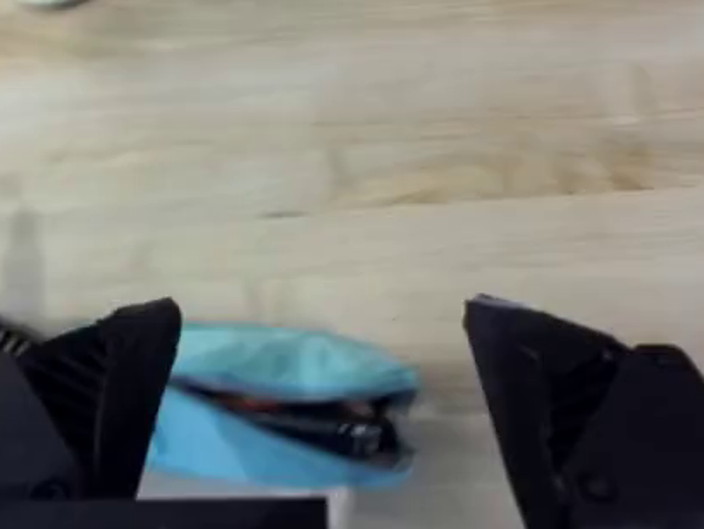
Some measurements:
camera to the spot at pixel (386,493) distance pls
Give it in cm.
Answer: 38.0 centimeters
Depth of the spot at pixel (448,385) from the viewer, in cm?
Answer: 39.3 centimeters
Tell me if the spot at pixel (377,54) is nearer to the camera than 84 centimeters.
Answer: yes
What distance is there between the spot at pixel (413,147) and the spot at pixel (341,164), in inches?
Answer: 2.0 inches
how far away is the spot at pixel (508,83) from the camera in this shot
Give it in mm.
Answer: 438 millimeters
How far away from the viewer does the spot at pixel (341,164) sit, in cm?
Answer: 43.3 centimeters
